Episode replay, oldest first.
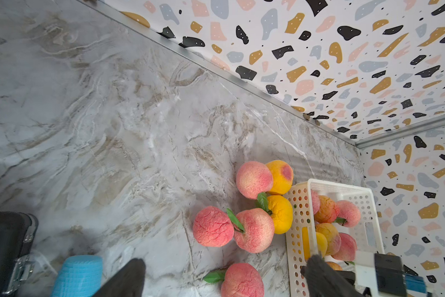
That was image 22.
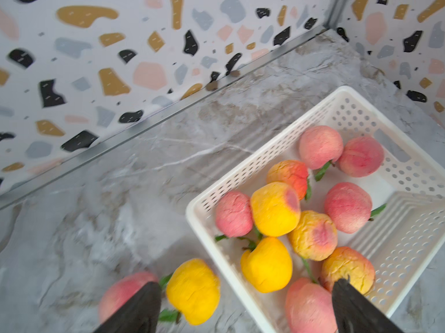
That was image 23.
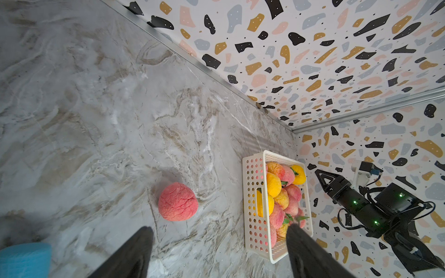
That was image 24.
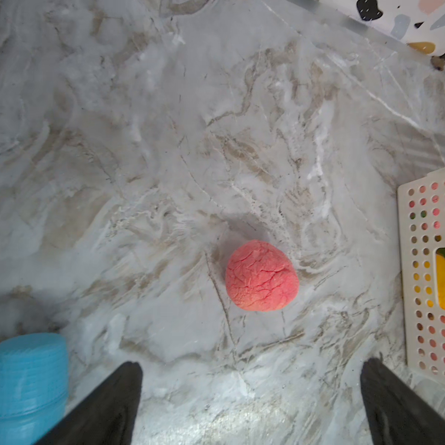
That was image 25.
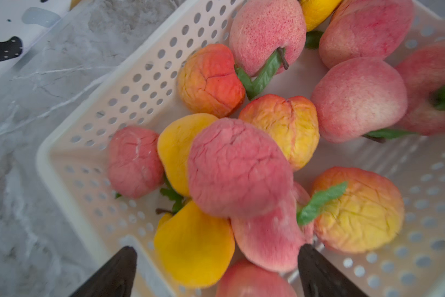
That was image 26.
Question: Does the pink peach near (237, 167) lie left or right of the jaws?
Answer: I'm going with right.

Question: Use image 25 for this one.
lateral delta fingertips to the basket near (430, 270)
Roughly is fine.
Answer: Roughly 21 cm to the right for the basket near (430, 270).

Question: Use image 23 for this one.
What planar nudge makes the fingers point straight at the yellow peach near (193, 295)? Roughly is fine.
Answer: You'd go 7 cm to the left and 14 cm down.

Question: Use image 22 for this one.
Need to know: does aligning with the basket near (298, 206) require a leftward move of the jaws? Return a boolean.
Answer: False

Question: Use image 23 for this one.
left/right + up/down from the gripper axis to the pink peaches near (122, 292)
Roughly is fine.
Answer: Just 15 cm to the left and 13 cm down.

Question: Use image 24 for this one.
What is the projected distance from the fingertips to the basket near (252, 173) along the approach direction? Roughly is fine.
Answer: Around 29 cm to go.

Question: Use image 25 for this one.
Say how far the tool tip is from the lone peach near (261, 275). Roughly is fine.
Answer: Around 11 cm, I'd say.

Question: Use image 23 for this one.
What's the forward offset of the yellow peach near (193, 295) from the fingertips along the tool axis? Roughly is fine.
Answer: 9 cm more.

